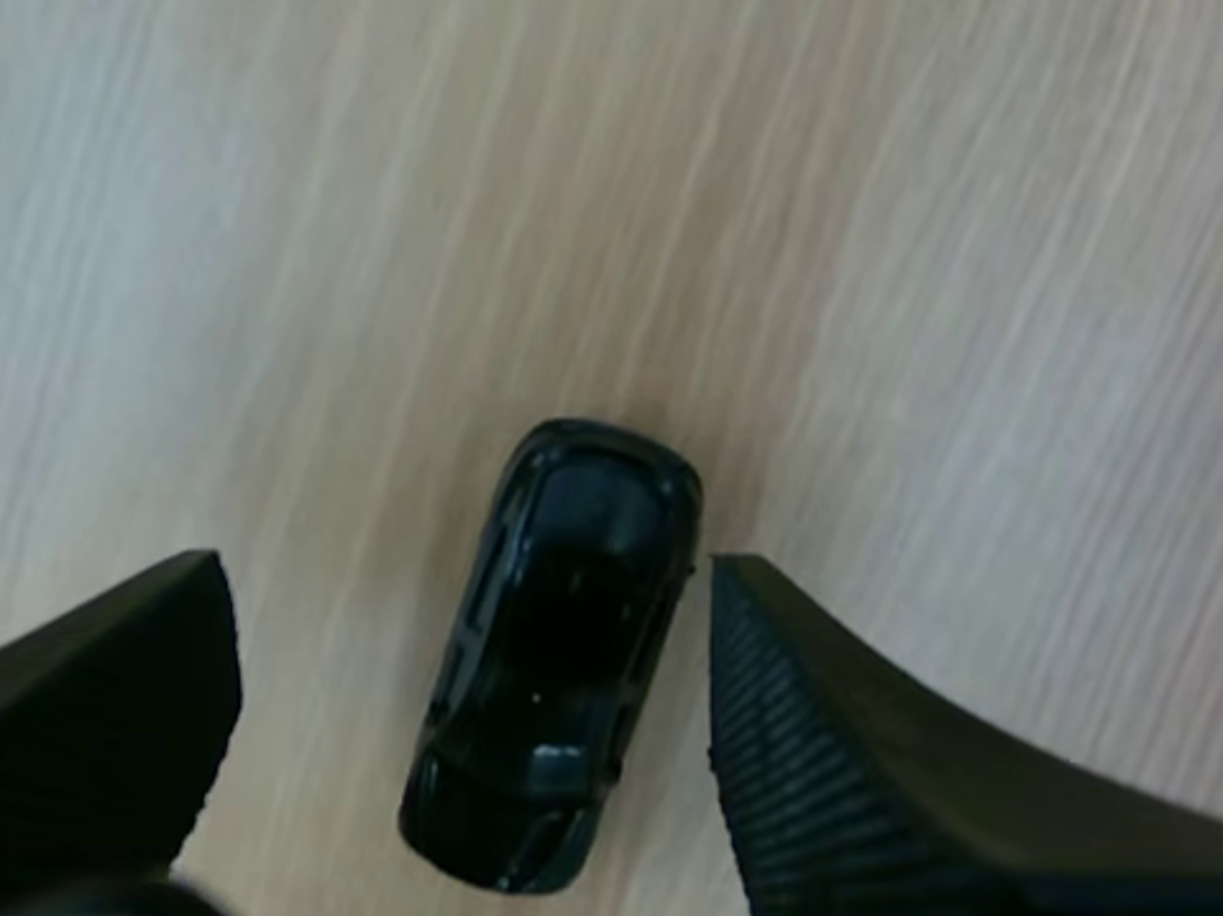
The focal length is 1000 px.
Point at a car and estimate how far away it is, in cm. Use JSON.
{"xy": [553, 684], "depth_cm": 12.9}
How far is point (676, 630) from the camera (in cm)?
15.0
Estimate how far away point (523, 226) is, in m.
0.146
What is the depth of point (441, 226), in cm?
14.7
